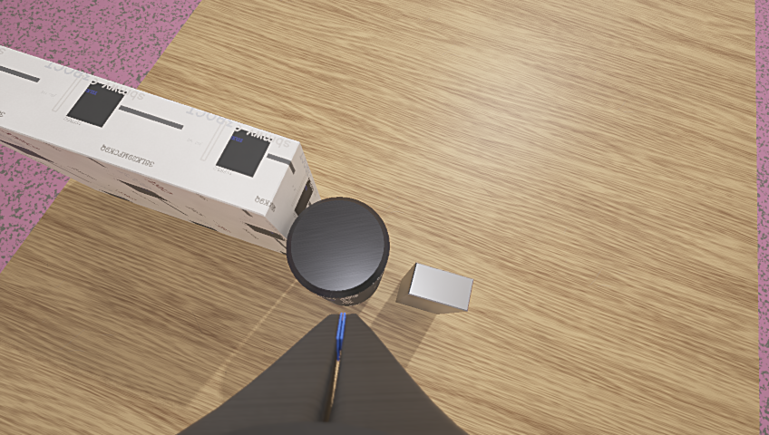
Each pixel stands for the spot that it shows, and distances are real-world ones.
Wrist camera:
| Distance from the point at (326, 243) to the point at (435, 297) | 8.1cm |
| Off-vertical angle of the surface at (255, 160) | 90° |
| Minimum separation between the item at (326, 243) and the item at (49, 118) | 0.5cm |
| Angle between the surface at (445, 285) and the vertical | 90° |
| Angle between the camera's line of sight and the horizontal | 72° |
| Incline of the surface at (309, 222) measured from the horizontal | 0° |
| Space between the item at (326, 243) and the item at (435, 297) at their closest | 1.9cm |
